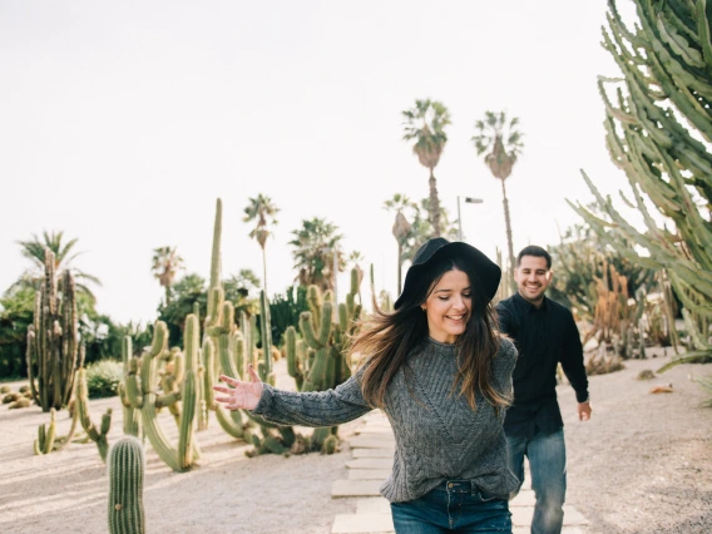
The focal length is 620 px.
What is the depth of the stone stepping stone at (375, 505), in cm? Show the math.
Opposite edges: (356, 505), (389, 505)
Real size ≈ 29.5 cm
Apparent size = 389 − 356 = 33 px
Depth = focal length × real size ÷ apparent size = 620 × 29.5 ÷ 33 = 554.2 cm
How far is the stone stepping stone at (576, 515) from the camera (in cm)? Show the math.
Opposite edges: (562, 522), (589, 522)
Real size ≈ 20.1 cm
Apparent size = 589 − 562 = 27 px
Depth = focal length × real size ÷ apparent size = 620 × 20.1 ÷ 27 = 461.6 cm
